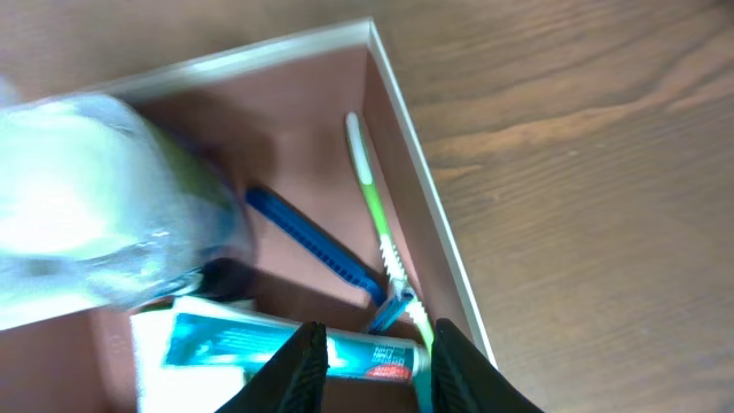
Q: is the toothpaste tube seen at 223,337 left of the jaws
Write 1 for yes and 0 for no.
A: 1
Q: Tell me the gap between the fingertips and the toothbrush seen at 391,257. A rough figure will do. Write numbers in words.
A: five inches
